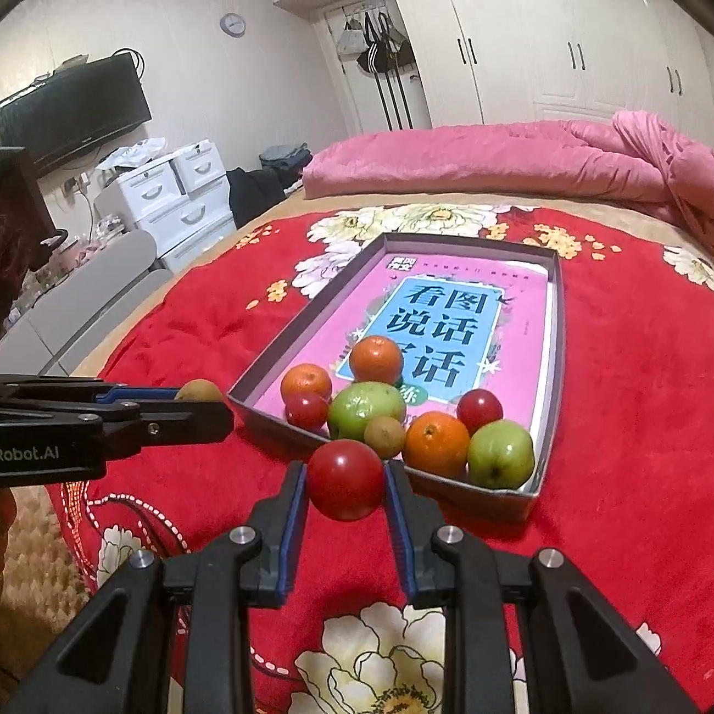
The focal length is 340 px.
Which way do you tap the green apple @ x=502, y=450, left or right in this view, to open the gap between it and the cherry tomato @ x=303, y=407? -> right
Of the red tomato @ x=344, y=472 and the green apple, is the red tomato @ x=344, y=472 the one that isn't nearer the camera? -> no
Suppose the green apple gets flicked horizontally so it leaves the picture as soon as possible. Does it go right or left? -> right
